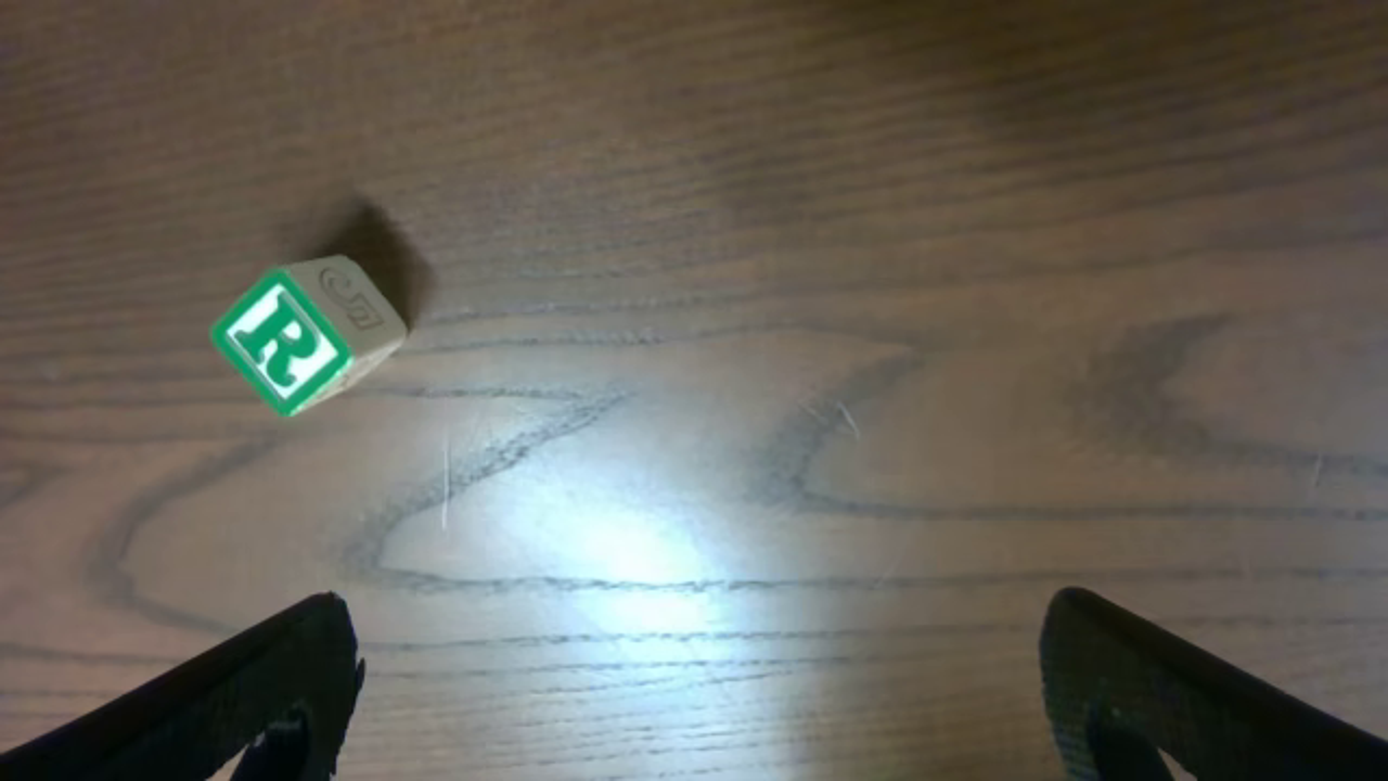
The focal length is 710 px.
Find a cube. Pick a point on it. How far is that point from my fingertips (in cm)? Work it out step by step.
Where the fingertips would meet: at (686, 646), depth ≈ 9.5 cm
Cube: at (311, 328), depth ≈ 17.6 cm
Forward = object depth − fingertip depth = 17.6 − 9.5 = 8.1 cm
Right of the fingertips ≈ -9.5 cm
Down from the fingertips ≈ -5.0 cm
Distance = √(forward² + right² + down²) = √(8.1² + (-9.5)² + (-5.0)²) = 13.4 cm
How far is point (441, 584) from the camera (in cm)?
22.8
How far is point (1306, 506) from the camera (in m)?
0.192
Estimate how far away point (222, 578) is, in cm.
23.7
